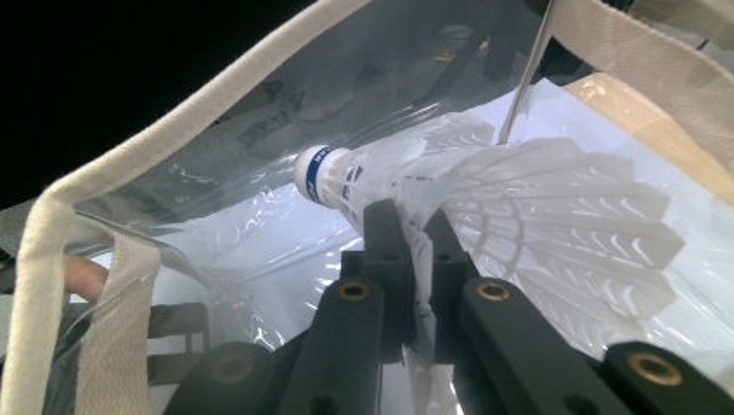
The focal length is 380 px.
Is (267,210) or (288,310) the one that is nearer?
(288,310)

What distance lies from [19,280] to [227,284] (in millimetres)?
211

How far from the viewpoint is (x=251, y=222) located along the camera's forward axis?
32.6 cm

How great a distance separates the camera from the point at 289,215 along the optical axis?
0.327 meters

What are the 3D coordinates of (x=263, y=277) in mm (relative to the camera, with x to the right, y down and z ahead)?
(-79, 55, 292)

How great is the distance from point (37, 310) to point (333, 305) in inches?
2.86

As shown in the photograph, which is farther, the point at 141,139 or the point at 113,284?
the point at 113,284

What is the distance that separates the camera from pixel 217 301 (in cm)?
28.1

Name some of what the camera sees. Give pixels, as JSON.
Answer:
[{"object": "shuttlecock", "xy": [483, 203]}]

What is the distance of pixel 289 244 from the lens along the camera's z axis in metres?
0.309

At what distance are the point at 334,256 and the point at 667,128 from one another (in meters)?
0.365

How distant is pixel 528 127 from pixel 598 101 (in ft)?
0.366

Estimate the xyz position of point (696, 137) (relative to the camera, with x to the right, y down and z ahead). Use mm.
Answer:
(138, -29, 156)

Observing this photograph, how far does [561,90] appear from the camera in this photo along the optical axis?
40.6 cm

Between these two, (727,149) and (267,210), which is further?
(267,210)

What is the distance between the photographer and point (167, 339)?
0.159 meters

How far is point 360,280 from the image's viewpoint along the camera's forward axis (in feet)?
0.242

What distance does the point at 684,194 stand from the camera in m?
0.314
